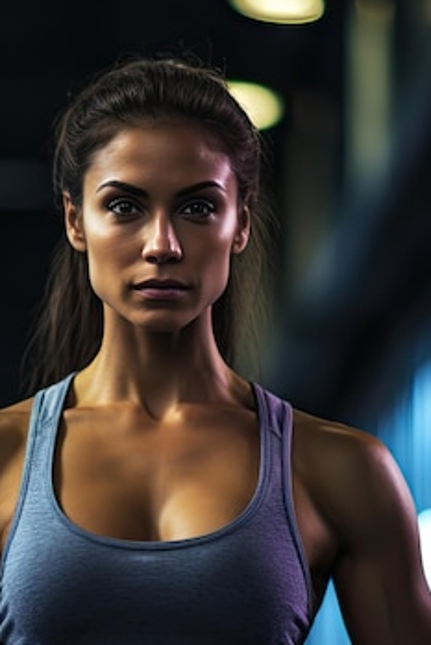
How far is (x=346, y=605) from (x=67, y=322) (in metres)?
0.39

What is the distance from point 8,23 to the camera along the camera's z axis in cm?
664

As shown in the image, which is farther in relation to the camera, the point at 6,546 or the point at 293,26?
the point at 293,26

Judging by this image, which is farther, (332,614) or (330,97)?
(332,614)

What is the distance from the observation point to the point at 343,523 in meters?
1.73

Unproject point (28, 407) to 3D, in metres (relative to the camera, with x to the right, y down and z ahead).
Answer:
(-0.17, 0.08, 1.80)

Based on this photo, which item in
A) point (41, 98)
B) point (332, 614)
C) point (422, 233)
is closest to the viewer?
point (422, 233)

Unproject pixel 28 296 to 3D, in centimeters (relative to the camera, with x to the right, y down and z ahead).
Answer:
(-93, -13, 984)

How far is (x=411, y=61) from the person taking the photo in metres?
5.32

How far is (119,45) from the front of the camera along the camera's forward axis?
6728 mm

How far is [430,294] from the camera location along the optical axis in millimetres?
6652

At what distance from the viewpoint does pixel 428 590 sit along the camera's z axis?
173 cm

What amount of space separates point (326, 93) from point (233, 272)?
4.94 metres

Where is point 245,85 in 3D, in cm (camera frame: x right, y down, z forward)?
(10, -84, 703)

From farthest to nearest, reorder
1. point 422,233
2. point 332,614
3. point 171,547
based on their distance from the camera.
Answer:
point 332,614
point 422,233
point 171,547

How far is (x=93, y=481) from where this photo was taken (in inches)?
66.5

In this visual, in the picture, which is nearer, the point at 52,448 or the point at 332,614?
the point at 52,448

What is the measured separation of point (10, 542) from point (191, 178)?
352 millimetres

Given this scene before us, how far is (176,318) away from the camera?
1.72 metres

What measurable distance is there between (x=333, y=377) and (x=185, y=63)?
7.04 m

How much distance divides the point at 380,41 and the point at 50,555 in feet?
14.4

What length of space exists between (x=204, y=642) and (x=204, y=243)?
35cm

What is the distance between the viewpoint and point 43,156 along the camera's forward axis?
772 cm
